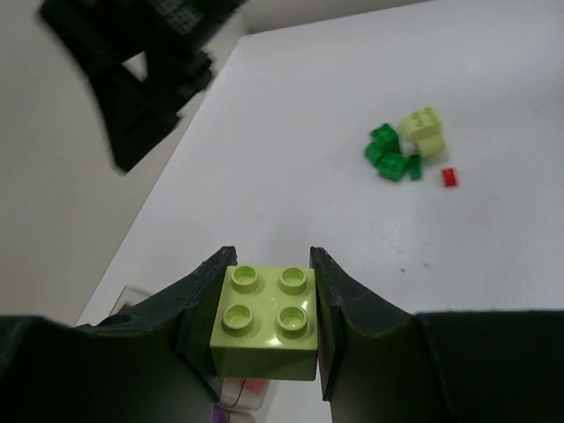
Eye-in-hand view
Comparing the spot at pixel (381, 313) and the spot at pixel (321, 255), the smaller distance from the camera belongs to the spot at pixel (381, 313).
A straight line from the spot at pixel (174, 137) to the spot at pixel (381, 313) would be 0.712 m long.
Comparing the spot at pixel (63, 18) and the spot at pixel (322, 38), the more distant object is the spot at pixel (322, 38).
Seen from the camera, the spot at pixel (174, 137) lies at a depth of 0.716 m.
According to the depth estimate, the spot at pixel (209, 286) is 0.099 m from the camera.
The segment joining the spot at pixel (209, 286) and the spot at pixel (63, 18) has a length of 0.207 m.
